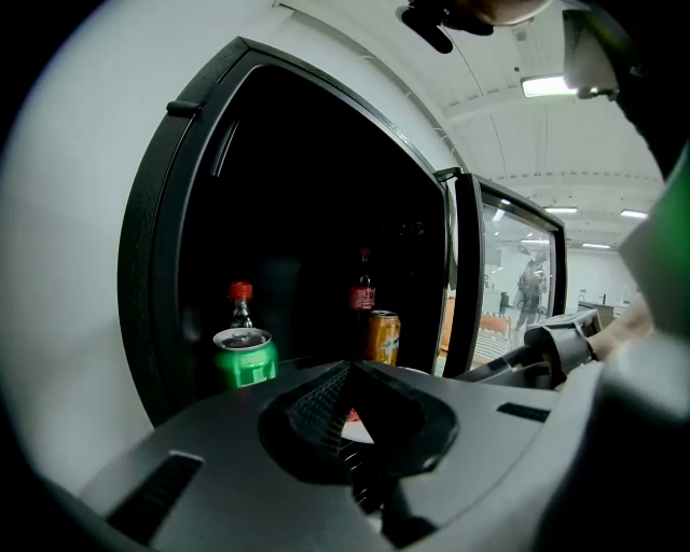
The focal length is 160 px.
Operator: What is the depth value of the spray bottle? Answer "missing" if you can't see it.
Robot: missing
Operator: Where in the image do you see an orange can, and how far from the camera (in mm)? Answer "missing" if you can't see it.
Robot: [383, 336], 261 mm
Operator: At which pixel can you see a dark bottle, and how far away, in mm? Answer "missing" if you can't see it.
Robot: [364, 286], 322 mm
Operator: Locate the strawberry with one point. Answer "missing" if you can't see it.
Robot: missing
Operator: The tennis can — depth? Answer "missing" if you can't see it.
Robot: missing
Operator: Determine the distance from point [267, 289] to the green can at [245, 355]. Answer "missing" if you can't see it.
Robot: Roughly 216 mm in a straight line.
